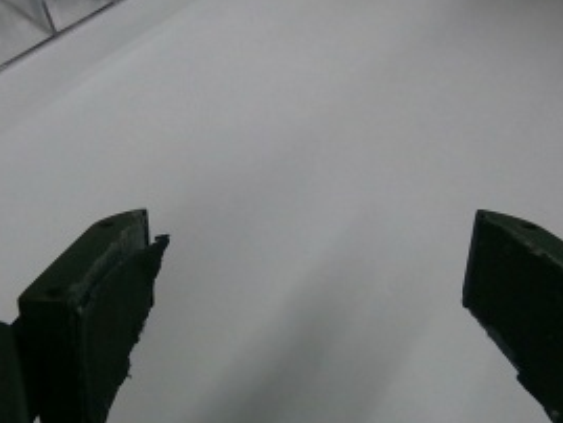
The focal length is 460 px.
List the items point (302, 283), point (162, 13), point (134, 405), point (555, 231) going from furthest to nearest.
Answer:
point (162, 13), point (555, 231), point (302, 283), point (134, 405)

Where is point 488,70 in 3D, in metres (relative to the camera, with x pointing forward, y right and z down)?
(0.262, 0.118, -0.081)

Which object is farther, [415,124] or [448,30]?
[448,30]

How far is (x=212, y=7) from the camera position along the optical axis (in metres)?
0.270

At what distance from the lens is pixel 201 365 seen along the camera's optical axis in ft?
0.533

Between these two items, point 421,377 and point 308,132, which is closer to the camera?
point 421,377

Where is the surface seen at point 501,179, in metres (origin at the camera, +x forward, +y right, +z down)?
(0.220, 0.105, -0.016)

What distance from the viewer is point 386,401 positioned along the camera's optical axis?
0.529ft

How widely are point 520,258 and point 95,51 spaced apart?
0.235m

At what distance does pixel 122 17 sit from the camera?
0.259 meters

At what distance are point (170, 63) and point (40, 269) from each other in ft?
0.414

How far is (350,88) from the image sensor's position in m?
0.243

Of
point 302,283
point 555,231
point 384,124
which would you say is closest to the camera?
point 302,283

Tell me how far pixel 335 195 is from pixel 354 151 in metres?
0.028

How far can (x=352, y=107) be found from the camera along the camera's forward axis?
23.6 centimetres

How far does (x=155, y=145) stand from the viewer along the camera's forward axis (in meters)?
0.213

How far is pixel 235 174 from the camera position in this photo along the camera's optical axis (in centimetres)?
20.7

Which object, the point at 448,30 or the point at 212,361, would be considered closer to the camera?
the point at 212,361

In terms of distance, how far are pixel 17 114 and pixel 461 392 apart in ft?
0.751

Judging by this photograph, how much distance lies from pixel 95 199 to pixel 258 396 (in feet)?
0.351

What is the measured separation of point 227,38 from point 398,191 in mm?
131

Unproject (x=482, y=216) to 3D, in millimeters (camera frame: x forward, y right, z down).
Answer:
(93, 41, 1)

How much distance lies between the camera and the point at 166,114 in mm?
223
